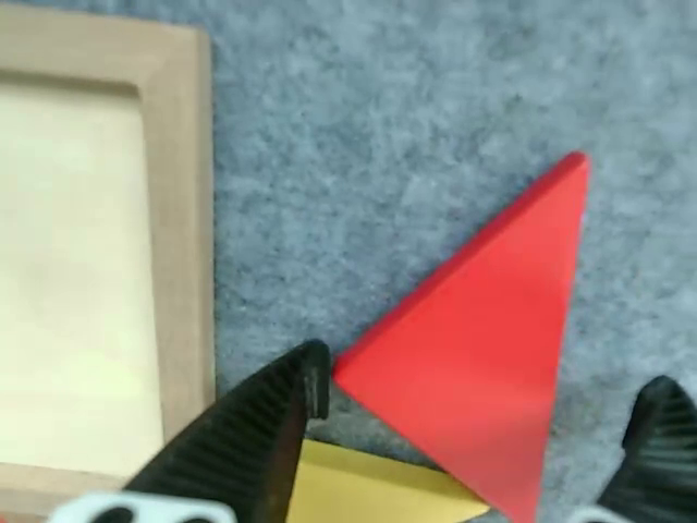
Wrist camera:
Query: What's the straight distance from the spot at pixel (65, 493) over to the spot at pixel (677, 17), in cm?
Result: around 17.1 cm
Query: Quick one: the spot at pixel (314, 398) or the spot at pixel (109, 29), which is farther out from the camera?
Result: the spot at pixel (314, 398)
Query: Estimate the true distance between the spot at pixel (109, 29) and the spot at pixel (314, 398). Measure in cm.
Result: around 7.9 cm
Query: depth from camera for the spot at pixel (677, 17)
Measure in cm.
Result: around 8.6 cm
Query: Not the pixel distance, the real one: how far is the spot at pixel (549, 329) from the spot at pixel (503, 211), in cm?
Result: around 2.7 cm
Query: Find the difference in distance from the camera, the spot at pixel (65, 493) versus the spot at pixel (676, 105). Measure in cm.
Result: around 3.5 cm
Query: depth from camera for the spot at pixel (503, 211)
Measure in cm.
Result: around 9.9 cm
